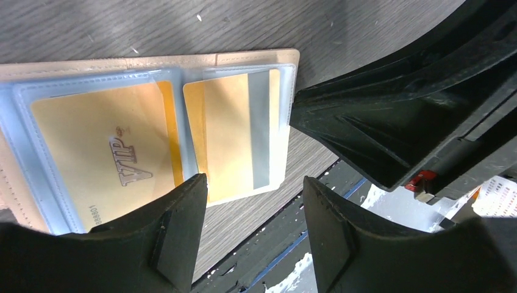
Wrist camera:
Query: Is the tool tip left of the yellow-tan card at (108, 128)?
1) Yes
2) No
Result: 2) No
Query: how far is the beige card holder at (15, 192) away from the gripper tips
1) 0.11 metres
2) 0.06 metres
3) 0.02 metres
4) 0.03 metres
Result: 1) 0.11 metres
